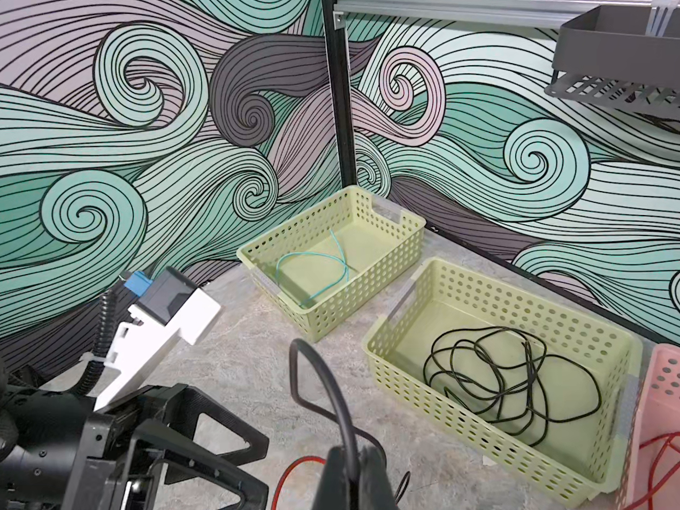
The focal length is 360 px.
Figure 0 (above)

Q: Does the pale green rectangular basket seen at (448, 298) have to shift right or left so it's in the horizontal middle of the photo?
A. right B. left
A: B
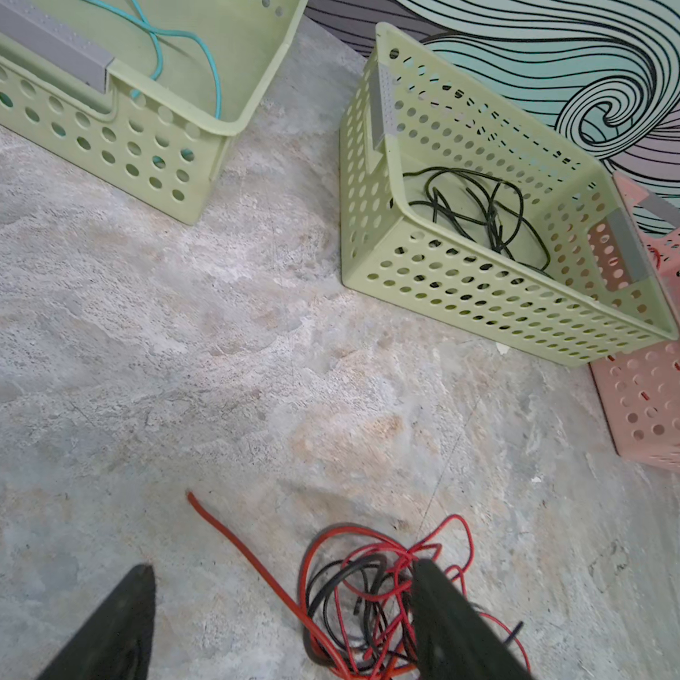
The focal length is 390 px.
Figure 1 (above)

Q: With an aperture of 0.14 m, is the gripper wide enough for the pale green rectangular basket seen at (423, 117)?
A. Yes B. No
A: B
